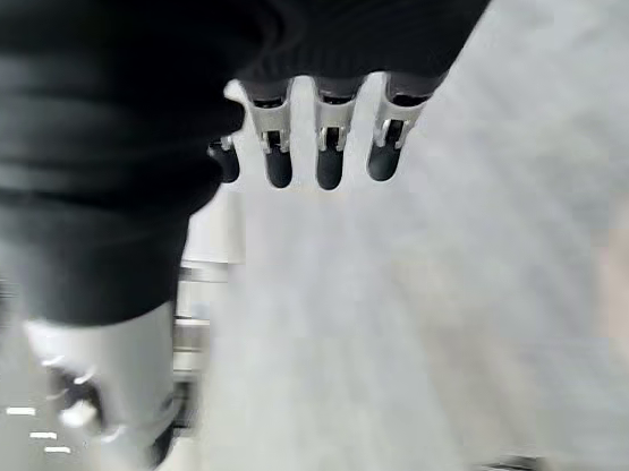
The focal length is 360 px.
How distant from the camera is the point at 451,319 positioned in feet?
3.163

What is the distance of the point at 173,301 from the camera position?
0.106 metres

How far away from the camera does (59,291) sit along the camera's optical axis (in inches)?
3.14

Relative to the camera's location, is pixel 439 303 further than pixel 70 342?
Yes

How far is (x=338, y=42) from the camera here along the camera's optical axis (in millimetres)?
73

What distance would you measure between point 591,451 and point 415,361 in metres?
0.484

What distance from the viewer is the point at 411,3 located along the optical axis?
0.071m

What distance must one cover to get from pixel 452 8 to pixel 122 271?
88mm

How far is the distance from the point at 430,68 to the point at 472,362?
0.947m

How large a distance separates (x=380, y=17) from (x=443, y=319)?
101.6 cm

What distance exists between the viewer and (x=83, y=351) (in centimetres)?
9.0

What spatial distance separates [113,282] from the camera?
0.273 ft

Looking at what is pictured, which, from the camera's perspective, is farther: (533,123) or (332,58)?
(533,123)

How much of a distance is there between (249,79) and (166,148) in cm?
3.5

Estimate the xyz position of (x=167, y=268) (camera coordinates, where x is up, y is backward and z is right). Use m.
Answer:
(-0.008, -0.085, -0.036)

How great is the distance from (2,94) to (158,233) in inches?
1.31

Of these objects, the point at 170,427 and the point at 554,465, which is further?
the point at 554,465

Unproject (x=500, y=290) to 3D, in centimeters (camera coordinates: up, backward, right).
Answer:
(-12.8, -83.9, 42.9)

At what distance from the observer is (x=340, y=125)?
152 mm

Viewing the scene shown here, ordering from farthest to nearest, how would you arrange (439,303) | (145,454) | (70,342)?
1. (439,303)
2. (145,454)
3. (70,342)

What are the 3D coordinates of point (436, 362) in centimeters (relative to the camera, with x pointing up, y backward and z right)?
(-35.8, -99.2, 34.3)

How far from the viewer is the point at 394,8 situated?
71 millimetres

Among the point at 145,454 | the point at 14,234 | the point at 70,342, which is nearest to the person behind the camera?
the point at 14,234
